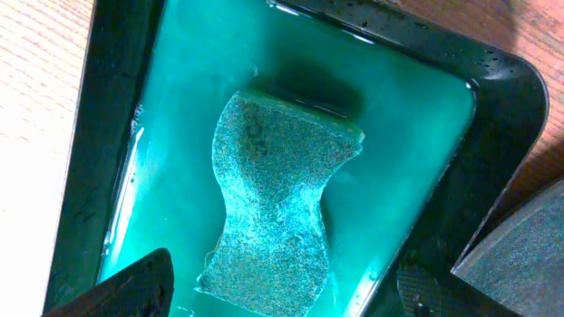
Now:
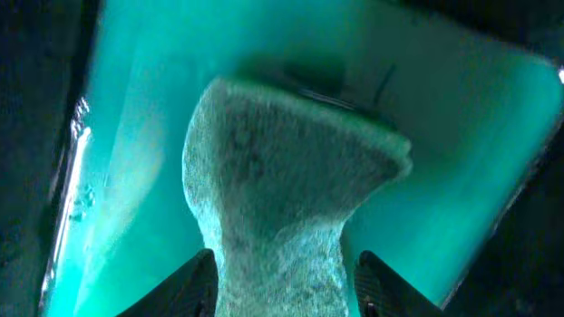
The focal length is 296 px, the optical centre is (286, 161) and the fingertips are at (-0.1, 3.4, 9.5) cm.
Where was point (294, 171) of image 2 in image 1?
[286, 152]
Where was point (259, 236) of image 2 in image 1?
[264, 196]
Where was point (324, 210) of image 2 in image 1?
[307, 178]
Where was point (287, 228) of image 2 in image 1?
[283, 190]
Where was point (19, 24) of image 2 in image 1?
[113, 59]
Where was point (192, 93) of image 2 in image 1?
[217, 100]
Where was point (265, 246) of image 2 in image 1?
[268, 202]
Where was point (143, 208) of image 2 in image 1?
[178, 176]
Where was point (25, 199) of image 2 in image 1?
[102, 174]
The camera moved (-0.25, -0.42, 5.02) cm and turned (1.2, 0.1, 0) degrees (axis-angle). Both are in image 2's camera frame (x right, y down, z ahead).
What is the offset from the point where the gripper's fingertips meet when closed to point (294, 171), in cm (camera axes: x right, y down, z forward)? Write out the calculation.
Match in image 1: (286, 152)
Lens distortion: small
Without the rotation = (286, 152) rotated by (-1.2, -0.1, 0) degrees = (285, 158)
Parallax in y = 158 - 171 = -13 px
Pixels from centre = 158 - 161 = -3 px
Depth = (focal length · move down - pixels from centre · move ahead) / parallax = (296 · (-0.42) - (-3) · 5.02) / (-13) = (-124.32 - (-15.06)) / (-13) = -109.26 / (-13) = 8.4 cm
Right of the camera = (x - centre x) · depth / focal length = (294 - 286) · 8.4 / 296 = 0.2 cm
Down from the camera = (y - centre y) · depth / focal length = (171 - 161) · 8.4 / 296 = 0.3 cm
From the fingertips = (right, down, depth) - fingertips = (0.2, 0.3, 8.4) - (-0.1, 3.4, 9.5) = (0.3, -3.1, -1.1) cm
Would the fingertips close on that exact spot? no
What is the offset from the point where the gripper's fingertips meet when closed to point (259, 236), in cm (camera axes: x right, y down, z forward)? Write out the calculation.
Match in image 1: (264, 196)
Lens distortion: small
Without the rotation = (264, 196) rotated by (-1.2, -0.1, 0) degrees = (263, 202)
Parallax in y = 202 - 236 = -34 px
Pixels from centre = 202 - 161 = 41 px
Depth = (focal length · move down - pixels from centre · move ahead) / parallax = (296 · (-0.42) - 41 · 5.02) / (-34) = (-124.32 - 205.82) / (-34) = -330.14 / (-34) = 9.7 cm
Right of the camera = (x - centre x) · depth / focal length = (259 - 286) · 9.7 / 296 = -0.9 cm
Down from the camera = (y - centre y) · depth / focal length = (236 - 161) · 9.7 / 296 = 2.5 cm
From the fingertips = (right, down, depth) - fingertips = (-0.9, 2.5, 9.7) - (-0.1, 3.4, 9.5) = (-0.8, -0.9, 0.2) cm
Would the fingertips close on that exact spot? maybe
